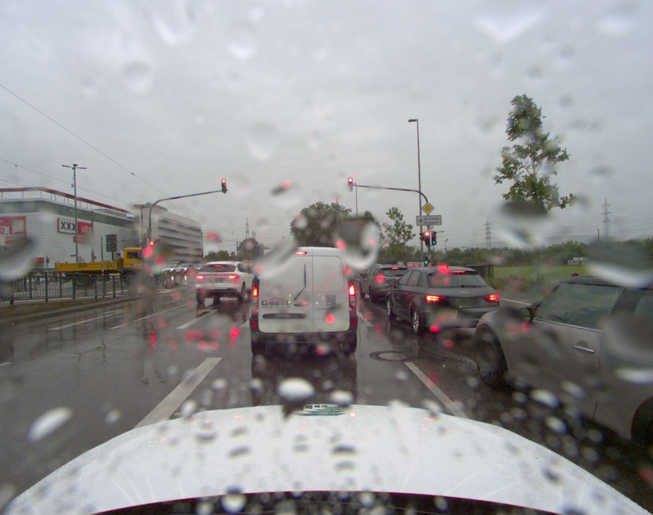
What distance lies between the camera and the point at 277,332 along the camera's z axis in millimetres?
5775

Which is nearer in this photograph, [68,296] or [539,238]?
[68,296]

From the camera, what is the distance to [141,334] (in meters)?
22.0

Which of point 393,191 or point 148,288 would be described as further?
point 393,191

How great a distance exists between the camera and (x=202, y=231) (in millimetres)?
14158

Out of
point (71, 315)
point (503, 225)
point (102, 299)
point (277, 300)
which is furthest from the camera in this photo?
point (503, 225)

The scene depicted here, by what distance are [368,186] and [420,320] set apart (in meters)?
16.7

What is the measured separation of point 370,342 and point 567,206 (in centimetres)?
1391

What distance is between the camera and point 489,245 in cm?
2251

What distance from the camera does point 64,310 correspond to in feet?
38.6

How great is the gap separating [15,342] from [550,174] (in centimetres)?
2109

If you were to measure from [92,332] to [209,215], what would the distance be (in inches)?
254

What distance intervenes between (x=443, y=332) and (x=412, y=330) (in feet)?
1.91

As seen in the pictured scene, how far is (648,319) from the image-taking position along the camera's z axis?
2.92 m

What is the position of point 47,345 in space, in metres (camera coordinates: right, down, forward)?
(-8.94, 2.80, 11.66)

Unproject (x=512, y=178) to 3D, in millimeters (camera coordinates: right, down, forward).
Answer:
(8335, -3527, 17514)

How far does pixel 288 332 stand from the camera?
5.81 metres

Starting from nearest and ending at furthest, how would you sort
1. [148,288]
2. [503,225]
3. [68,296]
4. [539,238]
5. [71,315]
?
[71,315], [68,296], [539,238], [148,288], [503,225]

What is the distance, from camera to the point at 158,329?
22.6 metres

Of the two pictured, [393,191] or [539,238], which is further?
[393,191]

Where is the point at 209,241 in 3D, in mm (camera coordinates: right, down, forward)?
(-4427, -608, 14048)

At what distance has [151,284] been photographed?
65.4 feet

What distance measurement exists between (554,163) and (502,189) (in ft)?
18.4
